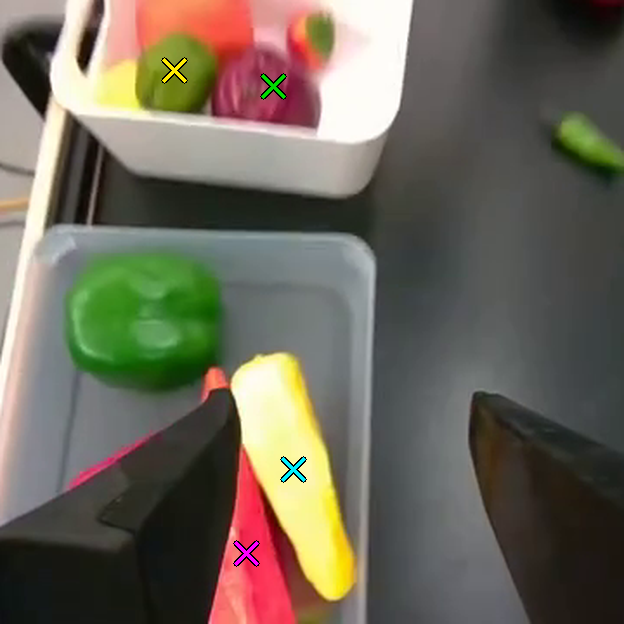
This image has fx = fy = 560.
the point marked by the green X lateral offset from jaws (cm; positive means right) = -2.9
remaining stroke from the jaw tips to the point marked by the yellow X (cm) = 23.6
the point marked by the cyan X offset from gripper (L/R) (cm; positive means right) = -1.7
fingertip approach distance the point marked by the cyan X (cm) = 12.9
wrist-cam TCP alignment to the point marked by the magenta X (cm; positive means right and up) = -3.8, -13.8
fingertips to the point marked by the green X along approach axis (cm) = 23.2
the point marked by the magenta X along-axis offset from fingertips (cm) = 11.2
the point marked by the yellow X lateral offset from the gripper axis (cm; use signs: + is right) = -8.3
